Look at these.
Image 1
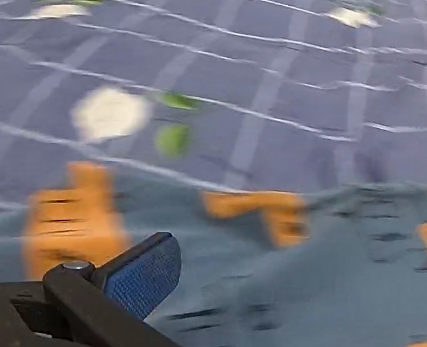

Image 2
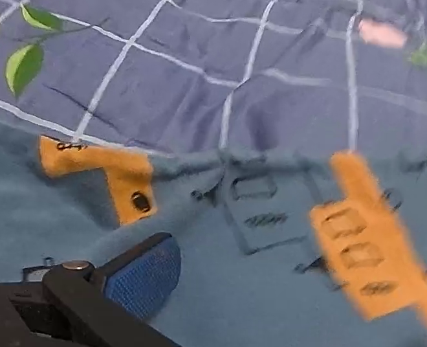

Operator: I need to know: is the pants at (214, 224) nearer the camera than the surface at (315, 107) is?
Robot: yes
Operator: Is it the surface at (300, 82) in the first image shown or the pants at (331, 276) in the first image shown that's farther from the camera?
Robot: surface at (300, 82) in the first image shown
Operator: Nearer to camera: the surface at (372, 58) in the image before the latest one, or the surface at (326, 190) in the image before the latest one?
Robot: surface at (326, 190) in the image before the latest one
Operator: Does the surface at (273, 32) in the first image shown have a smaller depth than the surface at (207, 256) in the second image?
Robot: no
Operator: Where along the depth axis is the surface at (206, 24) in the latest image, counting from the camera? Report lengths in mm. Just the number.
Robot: 294
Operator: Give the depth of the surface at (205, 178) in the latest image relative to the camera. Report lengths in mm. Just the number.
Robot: 192
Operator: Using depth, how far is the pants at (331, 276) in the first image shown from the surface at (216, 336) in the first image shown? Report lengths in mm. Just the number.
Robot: 62
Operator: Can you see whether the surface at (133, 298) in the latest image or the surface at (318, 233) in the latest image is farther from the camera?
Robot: surface at (318, 233) in the latest image
